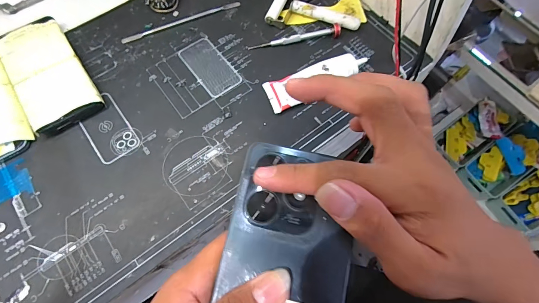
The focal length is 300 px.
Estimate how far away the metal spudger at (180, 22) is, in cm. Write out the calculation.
Opposite edges: (121, 41), (240, 3)
True span parallel to the image plane ≈ 17.4 cm
Span in pixels = √((240 − 121)² + (41 − 3)²) = 125 px
Distance = focal length × true span / span in pixels = 300 × 17.4 / 125 = 41.8 cm
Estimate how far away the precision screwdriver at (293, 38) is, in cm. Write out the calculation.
Opposite edges: (248, 50), (339, 26)
True span parallel to the image plane ≈ 12.5 cm
Span in pixels = √((339 − 248)² + (50 − 26)²) = 94 px
Distance = focal length × true span / span in pixels = 300 × 12.5 / 94 = 39.9 cm
